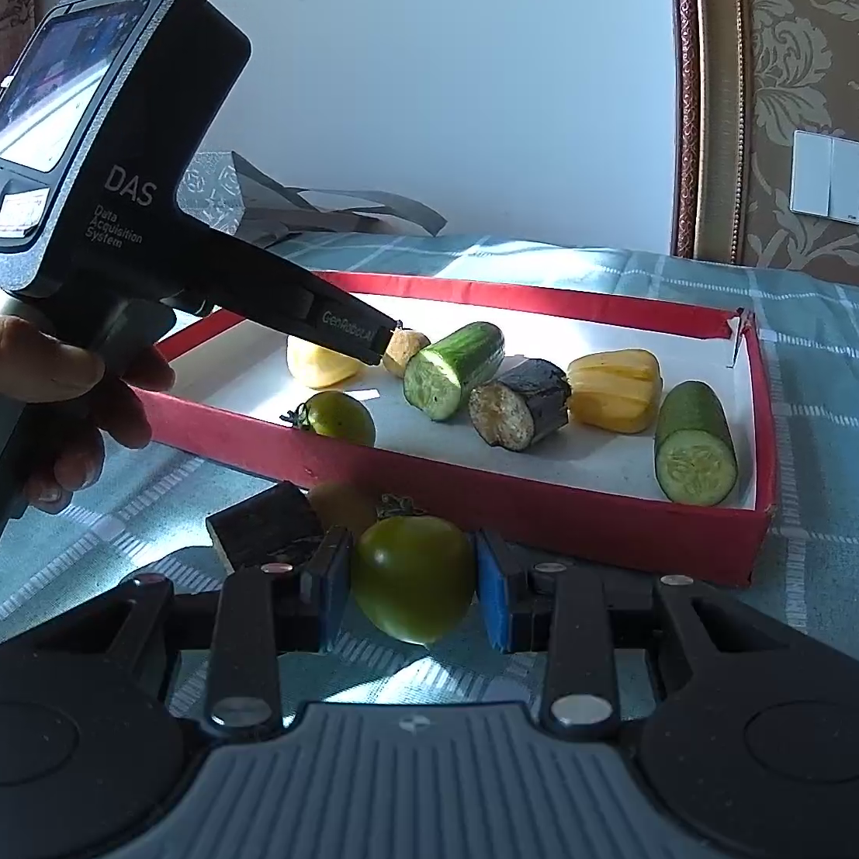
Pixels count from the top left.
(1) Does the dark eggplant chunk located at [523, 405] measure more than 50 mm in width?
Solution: no
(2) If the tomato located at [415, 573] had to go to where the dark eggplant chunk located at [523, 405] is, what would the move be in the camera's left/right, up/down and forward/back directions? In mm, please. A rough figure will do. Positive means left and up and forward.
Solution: [-46, 36, 114]
